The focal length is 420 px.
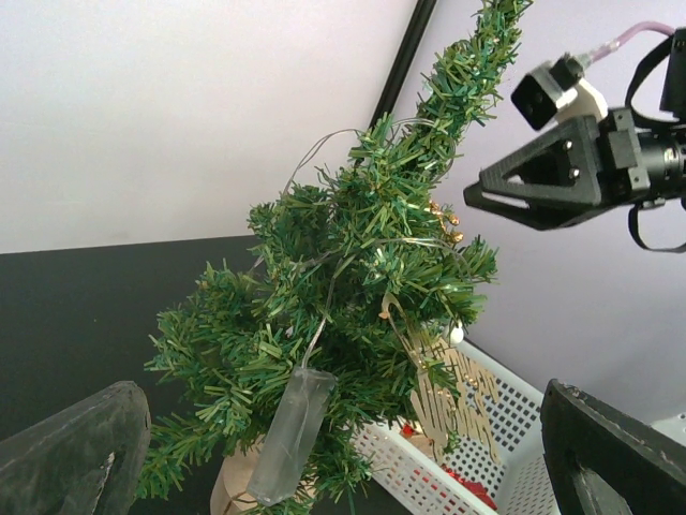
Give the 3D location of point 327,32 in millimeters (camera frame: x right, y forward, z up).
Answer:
(-32, 786, 429)

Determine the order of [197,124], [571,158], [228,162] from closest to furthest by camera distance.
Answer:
[571,158] < [197,124] < [228,162]

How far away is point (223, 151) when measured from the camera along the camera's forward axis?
2.530ft

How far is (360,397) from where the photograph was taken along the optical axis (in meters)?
0.23

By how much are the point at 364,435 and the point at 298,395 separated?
0.25 metres

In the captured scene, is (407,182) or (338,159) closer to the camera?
(407,182)

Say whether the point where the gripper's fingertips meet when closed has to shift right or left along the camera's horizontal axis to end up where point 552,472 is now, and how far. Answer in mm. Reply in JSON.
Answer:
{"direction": "right", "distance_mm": 44}

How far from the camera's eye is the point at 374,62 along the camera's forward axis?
915 millimetres

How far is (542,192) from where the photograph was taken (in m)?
0.30

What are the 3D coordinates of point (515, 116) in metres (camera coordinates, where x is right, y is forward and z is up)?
(0.341, 0.834, 0.288)

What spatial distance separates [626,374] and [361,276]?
774 millimetres

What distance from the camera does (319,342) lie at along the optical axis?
10.58 inches

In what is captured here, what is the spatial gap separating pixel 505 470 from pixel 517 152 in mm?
459

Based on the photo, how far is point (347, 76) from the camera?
0.88m

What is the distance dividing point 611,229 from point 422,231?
0.66 meters

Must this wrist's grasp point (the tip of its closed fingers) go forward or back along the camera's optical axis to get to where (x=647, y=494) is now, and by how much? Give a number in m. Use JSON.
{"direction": "back", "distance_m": 0.034}

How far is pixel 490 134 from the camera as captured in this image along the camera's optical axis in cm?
87.2

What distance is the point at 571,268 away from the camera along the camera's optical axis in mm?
801

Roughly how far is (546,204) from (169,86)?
0.58 meters

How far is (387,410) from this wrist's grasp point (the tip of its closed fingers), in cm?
16.0

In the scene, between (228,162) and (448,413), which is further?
(228,162)

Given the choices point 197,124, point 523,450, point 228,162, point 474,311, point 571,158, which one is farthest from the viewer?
point 228,162

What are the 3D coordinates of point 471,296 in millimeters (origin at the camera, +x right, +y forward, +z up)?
(75, 250, -21)

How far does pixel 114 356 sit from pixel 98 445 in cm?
49.7

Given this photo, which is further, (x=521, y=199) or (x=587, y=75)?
(x=587, y=75)

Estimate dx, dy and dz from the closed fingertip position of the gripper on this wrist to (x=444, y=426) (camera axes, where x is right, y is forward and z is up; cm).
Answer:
(4.8, 10.7, -4.7)

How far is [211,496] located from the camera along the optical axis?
40.2 cm
